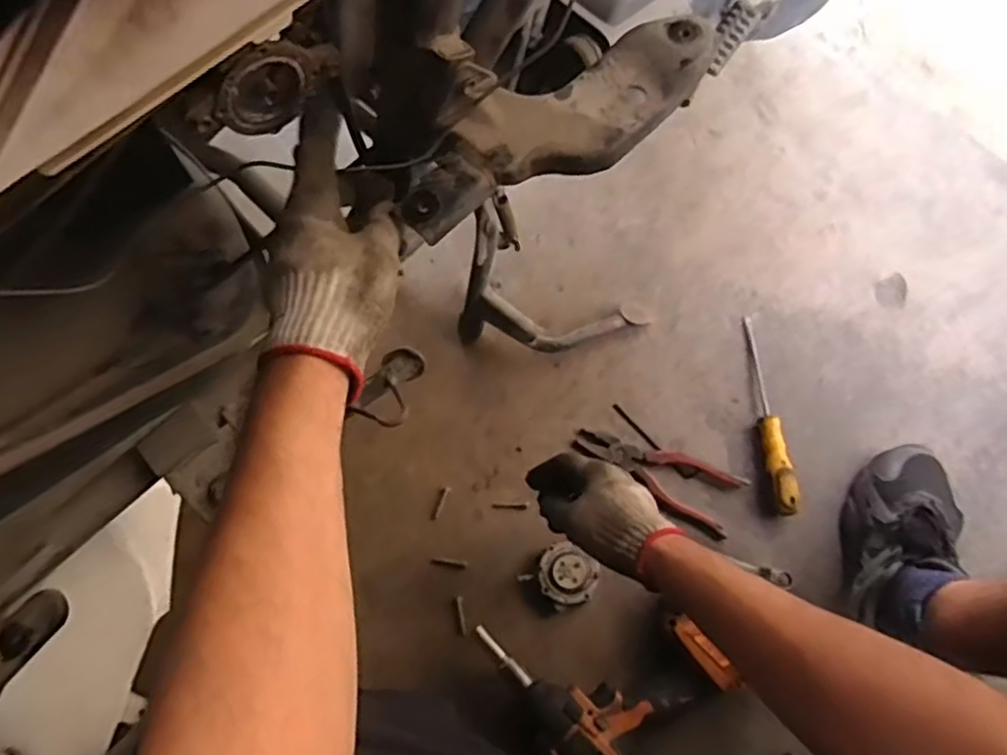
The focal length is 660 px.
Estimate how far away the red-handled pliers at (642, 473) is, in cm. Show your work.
Edges: (576, 431), (726, 537)
True size across the line of sight ≈ 20.9 cm
Size in pixels = √((726 - 576)² + (537 - 431)²) = 184 px
Distance from the camera = focal length · true size / size in pixels = 660 · 20.9 / 184 = 75.0 cm
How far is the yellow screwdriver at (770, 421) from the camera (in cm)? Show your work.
Edges: (742, 320), (796, 513)
True size across the line of sight ≈ 23.1 cm
Size in pixels = √((796 - 742)² + (513 - 320)²) = 200 px
Distance from the camera = focal length · true size / size in pixels = 660 · 23.1 / 200 = 76.2 cm
